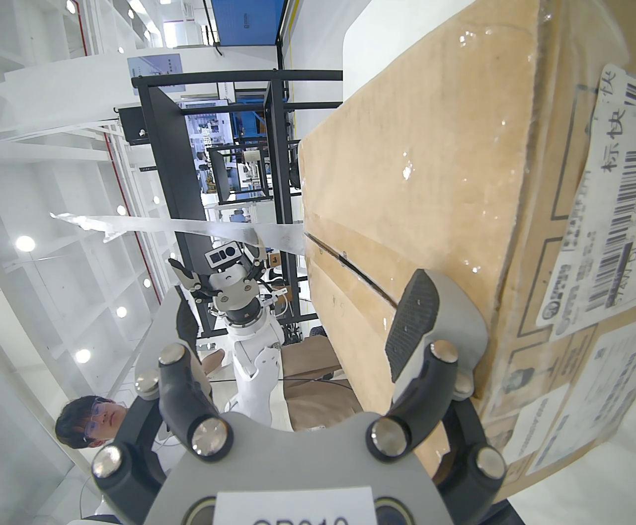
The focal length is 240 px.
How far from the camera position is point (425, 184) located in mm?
93

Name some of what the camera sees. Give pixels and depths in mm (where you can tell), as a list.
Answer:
- tape [174,225]
- box [422,148]: 90 mm

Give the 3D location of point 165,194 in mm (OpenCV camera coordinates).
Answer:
(-396, -174, 631)

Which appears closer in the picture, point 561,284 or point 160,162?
point 561,284

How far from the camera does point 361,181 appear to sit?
0.490ft

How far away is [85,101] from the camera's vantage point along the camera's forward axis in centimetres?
244.2

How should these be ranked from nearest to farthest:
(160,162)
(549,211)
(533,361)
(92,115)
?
1. (549,211)
2. (533,361)
3. (160,162)
4. (92,115)

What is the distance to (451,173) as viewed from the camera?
0.256 feet

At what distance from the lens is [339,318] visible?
0.822ft

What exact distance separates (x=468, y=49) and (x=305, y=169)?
24.2 centimetres

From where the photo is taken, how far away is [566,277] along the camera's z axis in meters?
0.070

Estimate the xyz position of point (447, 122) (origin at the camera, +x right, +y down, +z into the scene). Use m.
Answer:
(0.044, -0.045, 0.076)

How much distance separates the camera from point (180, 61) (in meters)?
2.414

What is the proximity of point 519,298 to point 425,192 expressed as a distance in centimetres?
4.8

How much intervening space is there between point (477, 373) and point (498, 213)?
59 mm

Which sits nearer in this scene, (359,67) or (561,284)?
(561,284)

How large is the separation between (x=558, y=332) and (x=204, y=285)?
1.185 ft

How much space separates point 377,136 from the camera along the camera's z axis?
122 mm
